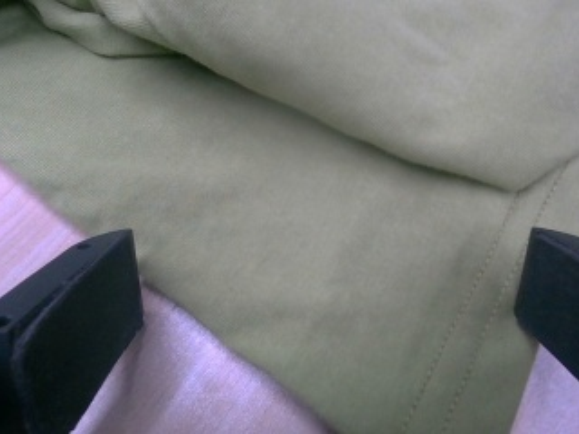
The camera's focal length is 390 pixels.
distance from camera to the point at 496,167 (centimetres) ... 11
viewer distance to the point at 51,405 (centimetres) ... 6
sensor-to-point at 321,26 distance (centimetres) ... 10
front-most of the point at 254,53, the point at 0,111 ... point at 254,53
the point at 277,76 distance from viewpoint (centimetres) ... 10
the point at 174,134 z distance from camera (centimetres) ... 12
